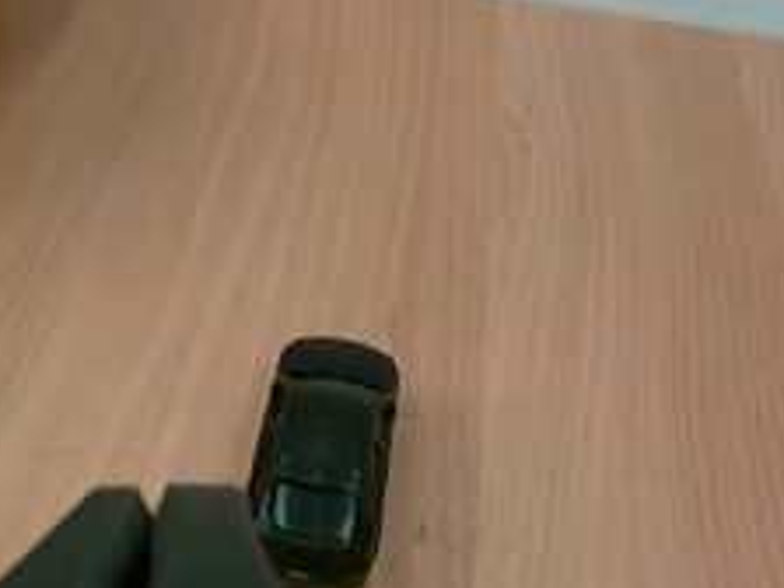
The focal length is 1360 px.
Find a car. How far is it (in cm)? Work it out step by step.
Location: (334, 397)
Edge pixels: (256, 457), (388, 474)
Size in the image = √((388 - 256)² + (474 - 457)²) = 133 px
Real size ≈ 2.7 cm
Distance from the camera = focal length · real size / size in the image = 1360 · 2.7 / 133 = 27.6 cm
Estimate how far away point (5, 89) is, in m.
0.403
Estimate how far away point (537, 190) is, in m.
0.390
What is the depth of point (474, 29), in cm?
46.3
